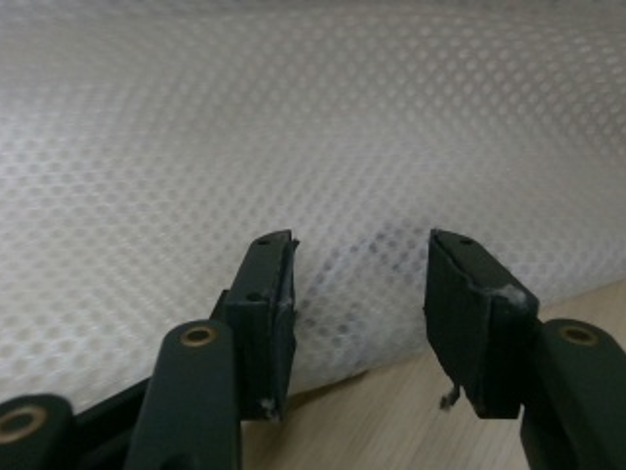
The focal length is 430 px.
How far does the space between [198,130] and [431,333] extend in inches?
3.63

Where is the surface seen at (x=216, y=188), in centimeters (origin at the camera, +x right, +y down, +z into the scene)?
(-2.7, -1.3, 11.8)

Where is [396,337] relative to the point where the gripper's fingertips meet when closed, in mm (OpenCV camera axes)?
(7, 17, -11)

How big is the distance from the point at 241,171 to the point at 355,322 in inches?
2.06

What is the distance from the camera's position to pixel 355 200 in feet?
0.383

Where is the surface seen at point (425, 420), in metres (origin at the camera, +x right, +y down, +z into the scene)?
(0.030, 0.049, 0.111)

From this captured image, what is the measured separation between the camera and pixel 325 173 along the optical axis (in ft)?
0.393

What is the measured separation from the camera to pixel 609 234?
114 mm

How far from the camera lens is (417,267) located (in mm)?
111

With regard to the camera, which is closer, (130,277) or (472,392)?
(472,392)

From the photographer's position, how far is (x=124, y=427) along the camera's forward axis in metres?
0.062

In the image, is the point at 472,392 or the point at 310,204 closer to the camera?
the point at 472,392

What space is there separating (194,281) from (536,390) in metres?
0.079

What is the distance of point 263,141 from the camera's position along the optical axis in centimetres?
12.4

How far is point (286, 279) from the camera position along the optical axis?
3.27 inches

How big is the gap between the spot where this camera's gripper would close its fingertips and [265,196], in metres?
0.032

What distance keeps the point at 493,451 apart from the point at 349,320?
53 mm

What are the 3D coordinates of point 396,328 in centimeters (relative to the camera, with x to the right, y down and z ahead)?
(2.0, 2.3, 10.2)

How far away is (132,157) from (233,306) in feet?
0.230

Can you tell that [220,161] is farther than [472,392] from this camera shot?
Yes

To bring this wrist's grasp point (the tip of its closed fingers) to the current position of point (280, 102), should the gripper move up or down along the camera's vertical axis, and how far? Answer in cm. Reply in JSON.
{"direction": "up", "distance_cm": 4.9}

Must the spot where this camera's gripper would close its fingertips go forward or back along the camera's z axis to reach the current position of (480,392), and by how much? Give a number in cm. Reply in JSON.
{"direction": "back", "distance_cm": 4.3}

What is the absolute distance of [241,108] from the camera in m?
0.135

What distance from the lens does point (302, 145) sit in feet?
0.402

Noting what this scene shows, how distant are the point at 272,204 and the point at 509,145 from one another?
7.1 cm
